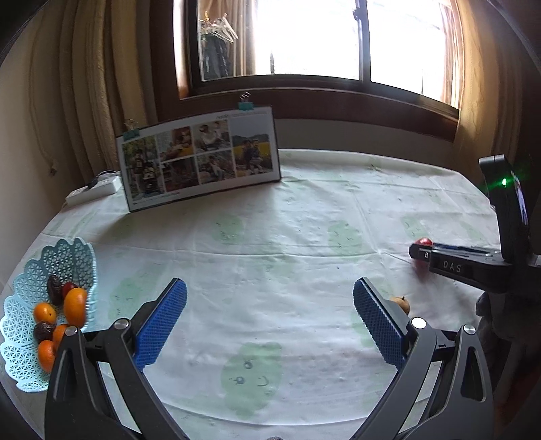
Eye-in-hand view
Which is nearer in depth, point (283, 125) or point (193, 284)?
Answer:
It's point (193, 284).
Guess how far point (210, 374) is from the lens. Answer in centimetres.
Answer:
Its depth is about 12.8 cm.
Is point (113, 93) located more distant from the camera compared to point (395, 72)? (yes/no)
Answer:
no
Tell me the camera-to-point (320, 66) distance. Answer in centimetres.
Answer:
Its depth is about 68.8 cm.
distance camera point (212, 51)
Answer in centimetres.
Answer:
Depth: 66.7 cm.
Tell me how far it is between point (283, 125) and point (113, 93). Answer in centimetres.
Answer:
Straight line: 66.4 cm.
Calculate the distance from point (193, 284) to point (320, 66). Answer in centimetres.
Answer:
approx 92.5 cm
